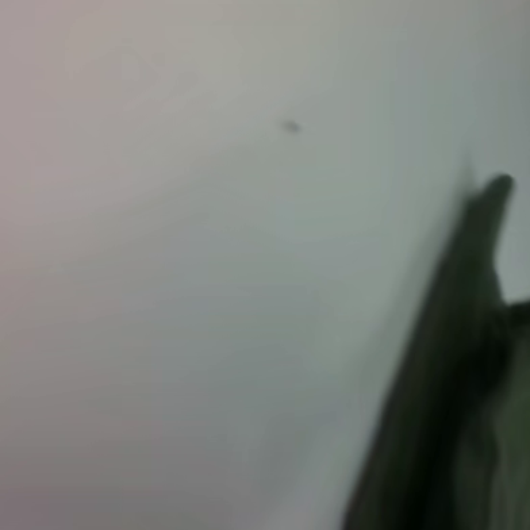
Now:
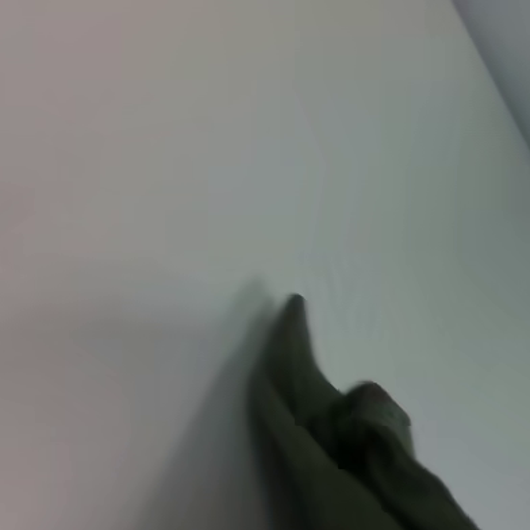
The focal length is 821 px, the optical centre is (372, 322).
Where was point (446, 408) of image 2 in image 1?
[516, 149]
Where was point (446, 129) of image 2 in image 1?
out of view
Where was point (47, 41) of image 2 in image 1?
out of view
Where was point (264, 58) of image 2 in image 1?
out of view
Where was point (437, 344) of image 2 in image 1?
[524, 88]
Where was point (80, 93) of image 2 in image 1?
out of view
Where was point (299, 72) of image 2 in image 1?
out of view
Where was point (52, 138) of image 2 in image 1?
out of view
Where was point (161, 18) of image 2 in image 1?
out of view
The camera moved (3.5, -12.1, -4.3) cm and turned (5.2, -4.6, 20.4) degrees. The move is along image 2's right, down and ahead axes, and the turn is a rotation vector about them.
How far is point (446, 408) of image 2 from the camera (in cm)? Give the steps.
In image 1: (516, 149)
Lens distortion: small
With the camera's turn undone = (516, 149) rotated by (-5.2, 4.6, -20.4) degrees = (524, 172)
Disparity in y = 172 - 408 = -236 px
Pixels from centre = 172 - 322 = -150 px
Depth = (focal length * move down - pixels from centre * move ahead) / disparity = (821 * (-12.1) - (-150) * (-4.3)) / (-236) = (-9934.1 - 645) / (-236) = -10579.1 / (-236) = 44.8 cm
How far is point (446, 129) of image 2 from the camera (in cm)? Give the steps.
In image 1: out of view, so can't triangulate
Depth ~ 67.5 cm
